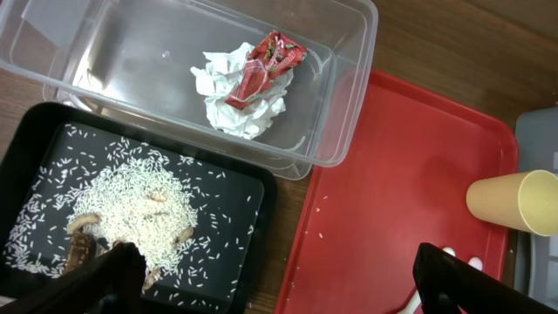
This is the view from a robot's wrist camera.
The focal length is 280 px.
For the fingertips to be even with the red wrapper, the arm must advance 30.0 cm.
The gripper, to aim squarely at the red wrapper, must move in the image up.
